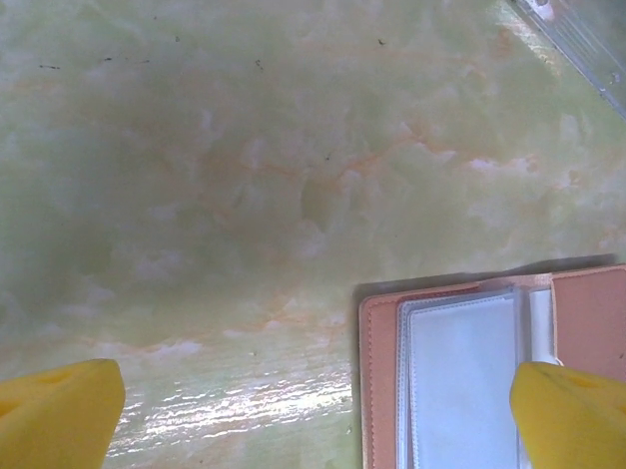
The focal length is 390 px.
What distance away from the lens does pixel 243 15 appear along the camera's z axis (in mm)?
141

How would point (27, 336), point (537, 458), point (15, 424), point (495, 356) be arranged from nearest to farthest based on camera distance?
1. point (15, 424)
2. point (537, 458)
3. point (27, 336)
4. point (495, 356)

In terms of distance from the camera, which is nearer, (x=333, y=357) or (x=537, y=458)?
(x=537, y=458)

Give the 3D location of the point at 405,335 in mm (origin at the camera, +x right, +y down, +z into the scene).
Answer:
(38, 42, 162)

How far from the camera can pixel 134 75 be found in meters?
0.130

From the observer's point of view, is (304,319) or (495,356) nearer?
(304,319)

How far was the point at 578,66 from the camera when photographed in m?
0.199

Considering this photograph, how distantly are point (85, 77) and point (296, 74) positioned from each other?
0.072m

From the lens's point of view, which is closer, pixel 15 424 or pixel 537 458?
pixel 15 424

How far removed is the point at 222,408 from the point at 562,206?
0.188m

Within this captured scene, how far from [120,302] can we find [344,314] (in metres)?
0.084

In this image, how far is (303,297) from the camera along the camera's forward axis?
0.154 metres

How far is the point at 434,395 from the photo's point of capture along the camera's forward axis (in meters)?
0.167

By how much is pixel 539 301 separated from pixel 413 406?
0.080 m

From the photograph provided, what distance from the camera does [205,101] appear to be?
138mm

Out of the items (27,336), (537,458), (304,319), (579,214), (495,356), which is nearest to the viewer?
(537,458)

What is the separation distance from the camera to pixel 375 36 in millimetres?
160

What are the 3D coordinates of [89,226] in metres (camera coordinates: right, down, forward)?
(-0.073, -0.003, 0.128)

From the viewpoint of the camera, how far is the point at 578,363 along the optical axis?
0.201 m

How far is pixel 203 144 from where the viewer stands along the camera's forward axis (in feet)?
0.455

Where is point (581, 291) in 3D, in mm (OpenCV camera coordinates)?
(138, 30, 201)

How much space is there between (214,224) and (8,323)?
7.1cm

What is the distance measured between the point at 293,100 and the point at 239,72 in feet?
0.072
